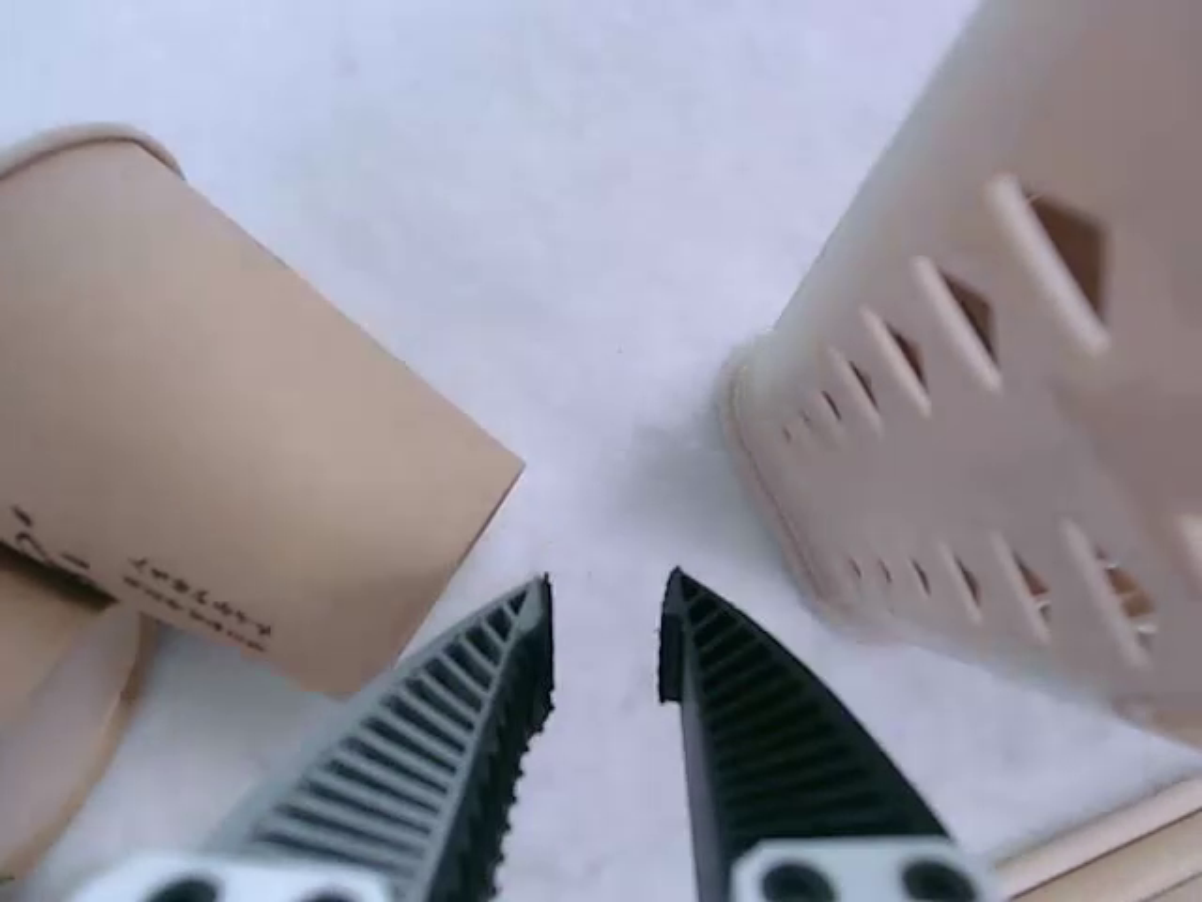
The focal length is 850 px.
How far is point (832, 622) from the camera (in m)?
0.176
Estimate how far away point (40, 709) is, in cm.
13.6
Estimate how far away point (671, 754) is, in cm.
17.4
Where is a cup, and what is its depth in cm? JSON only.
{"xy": [209, 416], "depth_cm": 12.2}
